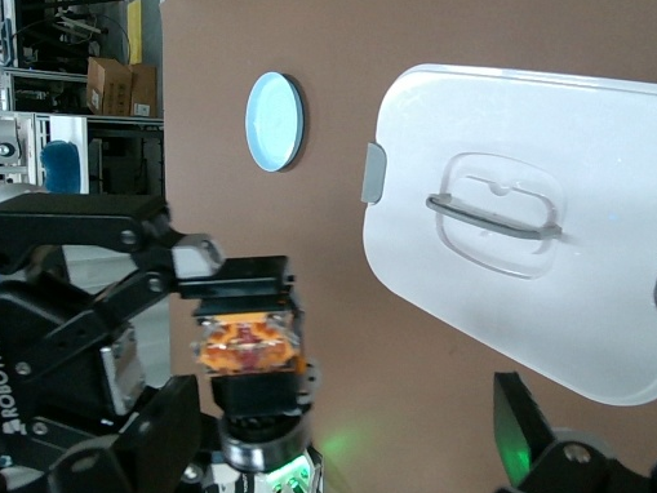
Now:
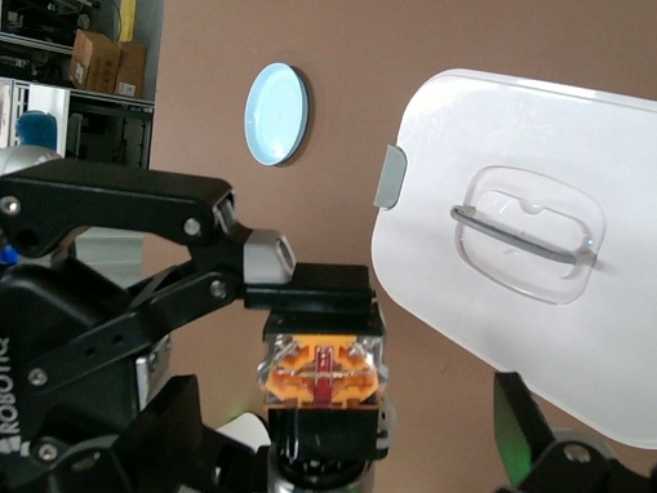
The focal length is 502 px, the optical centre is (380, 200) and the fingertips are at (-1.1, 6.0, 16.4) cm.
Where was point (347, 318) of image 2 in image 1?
[262, 299]
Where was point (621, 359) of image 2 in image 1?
[591, 324]
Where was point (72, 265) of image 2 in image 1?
[45, 277]
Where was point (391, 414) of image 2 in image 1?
[318, 377]
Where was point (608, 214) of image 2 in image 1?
[568, 189]
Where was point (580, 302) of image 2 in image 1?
[550, 274]
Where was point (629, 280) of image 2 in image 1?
[591, 249]
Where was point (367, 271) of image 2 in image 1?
[285, 259]
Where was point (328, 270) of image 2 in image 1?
[250, 261]
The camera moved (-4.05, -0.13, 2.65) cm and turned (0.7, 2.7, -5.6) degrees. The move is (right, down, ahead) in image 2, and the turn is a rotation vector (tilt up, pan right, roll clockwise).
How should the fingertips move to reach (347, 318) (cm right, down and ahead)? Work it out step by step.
Match in image 1: (262, 299)
Lens distortion: small
With the camera's turn undone = (262, 299) rotated by (-0.7, -2.7, 5.6) degrees = (227, 293)
Parallax in x = 227 − 347 = -120 px
Pixels from centre = 227 − 380 = -153 px
Depth = (focal length × move right − pixels from centre × move ahead) / parallax = (502 × (-4.05) − (-153) × 2.65) / (-120) = (-2033.1 − (-405.45)) / (-120) = -1627.65 / (-120) = 13.6 cm
Right of the camera = (x − centre x) × depth / focal length = (347 − 380) × 13.6 / 502 = -0.9 cm
Down from the camera = (y − centre y) × depth / focal length = (318 − 200) × 13.6 / 502 = 3.2 cm
Offset = (right, down, depth) − fingertips = (-0.9, 3.2, 13.6) − (-1.1, 6.0, 16.4) = (0.2, -2.8, -2.8) cm
Would closing now pinch that exact spot? no
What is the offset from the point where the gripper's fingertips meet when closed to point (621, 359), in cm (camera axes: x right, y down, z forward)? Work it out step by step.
Match in image 1: (591, 324)
Lens distortion: small
With the camera's turn undone = (591, 324) rotated by (-0.7, -2.7, 5.6) degrees = (551, 347)
Parallax in x = 551 − 621 = -70 px
Pixels from centre = 551 − 380 = 171 px
Depth = (focal length × move right − pixels from centre × move ahead) / parallax = (502 × (-4.05) − 171 × 2.65) / (-70) = (-2033.1 − 453.15) / (-70) = -2486.25 / (-70) = 35.5 cm
Right of the camera ≈ 17.2 cm
Down from the camera ≈ 11.3 cm
Offset = (right, down, depth) − fingertips = (17.2, 11.3, 35.5) − (-1.1, 6.0, 16.4) = (18.3, 5.3, 19.1) cm
Would closing now pinch that exact spot? no
